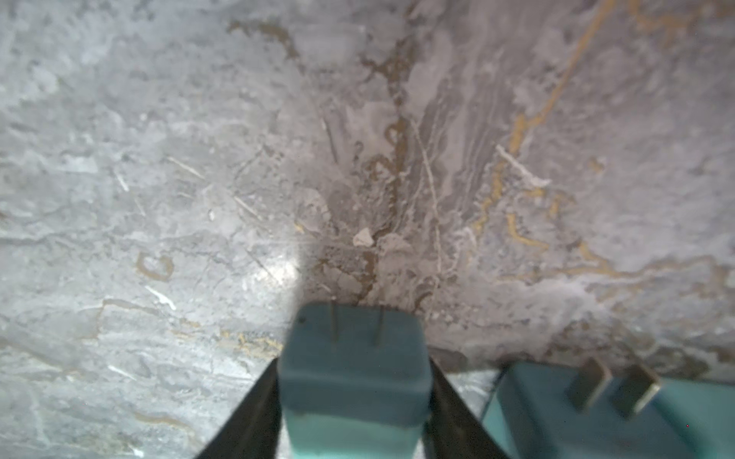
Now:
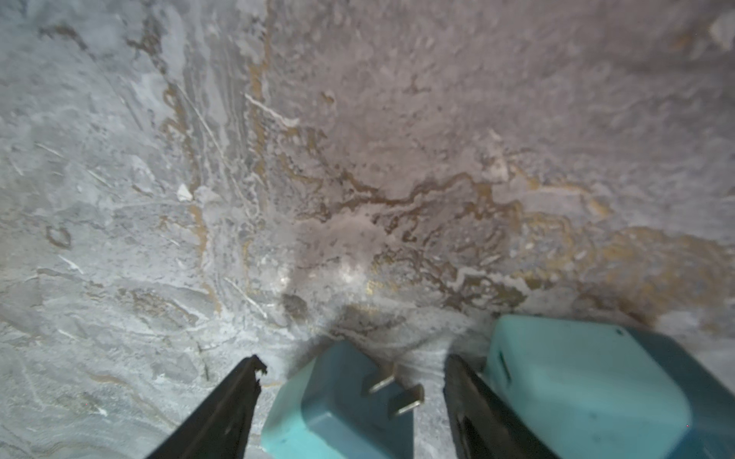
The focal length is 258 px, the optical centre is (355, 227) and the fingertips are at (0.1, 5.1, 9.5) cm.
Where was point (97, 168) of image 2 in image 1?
[249, 197]
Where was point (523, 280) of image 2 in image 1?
[716, 354]
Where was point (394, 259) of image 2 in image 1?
[591, 326]
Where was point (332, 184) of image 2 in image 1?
[558, 249]
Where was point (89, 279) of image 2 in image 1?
[181, 316]
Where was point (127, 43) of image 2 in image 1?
[361, 62]
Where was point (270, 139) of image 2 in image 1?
[506, 195]
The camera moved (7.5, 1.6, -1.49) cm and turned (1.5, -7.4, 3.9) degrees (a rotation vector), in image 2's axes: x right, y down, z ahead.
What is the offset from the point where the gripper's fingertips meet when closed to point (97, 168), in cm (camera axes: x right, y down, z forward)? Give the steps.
In image 1: (249, 197)
Lens distortion: small
With the camera's turn undone = (249, 197) rotated by (-1.5, 7.4, -3.9) degrees = (285, 211)
Disparity in x = 285 - 97 = 188 px
Pixels from centre = 285 - 355 = -70 px
Depth = (focal length * move right - pixels from centre * move ahead) / disparity = (258 * 7.5 - (-70) * (-1.49)) / 188 = (1935 - 104.3) / 188 = 1830.7 / 188 = 9.7 cm
Right of the camera: about -9.8 cm
Down from the camera: about -2.1 cm
From the fingertips = (right, down, depth) - fingertips = (-9.8, -2.1, 9.7) - (0.1, 5.1, 9.5) = (-9.9, -7.2, 0.2) cm
Between the fingers? no
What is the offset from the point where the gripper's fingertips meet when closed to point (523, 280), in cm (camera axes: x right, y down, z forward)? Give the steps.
In image 1: (716, 354)
Lens distortion: small
With the camera's turn undone = (716, 354) rotated by (-1.5, 7.4, -3.9) degrees = (855, 361)
Disparity in x = 855 - 523 = 332 px
Pixels from centre = 855 - 355 = 500 px
Depth = (focal length * move right - pixels from centre * move ahead) / disparity = (258 * 7.5 - 500 * (-1.49)) / 332 = (1935 - (-745)) / 332 = 2680 / 332 = 8.1 cm
Right of the camera = (x - centre x) * depth / focal length = (523 - 355) * 8.1 / 258 = 5.3 cm
Down from the camera = (y - centre y) * depth / focal length = (280 - 227) * 8.1 / 258 = 1.7 cm
From the fingertips = (right, down, depth) - fingertips = (5.3, 1.7, 8.1) - (0.1, 5.1, 9.5) = (5.2, -3.4, -1.4) cm
Between the fingers? no
